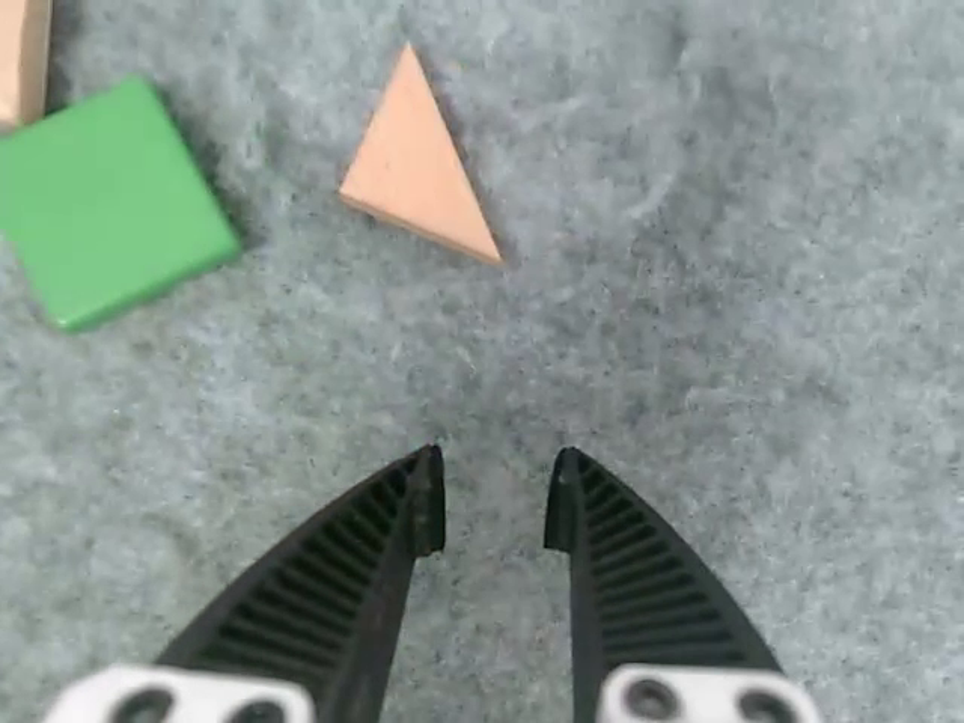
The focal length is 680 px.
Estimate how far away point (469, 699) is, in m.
0.145
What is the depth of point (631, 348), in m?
0.153
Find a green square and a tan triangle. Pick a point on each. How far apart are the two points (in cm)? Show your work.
Green square: at (106, 205), depth: about 12.4 cm
Tan triangle: at (417, 163), depth: about 13.6 cm
Offset across the image: about 5.6 cm
Depth offset = 13.6 - 12.4 = 1.2 cm
Distance = sqrt(offset across the image^2 + depth offset^2) = sqrt(5.6^2 + 1.2^2) = 5.7 cm
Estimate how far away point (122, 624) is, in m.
0.134
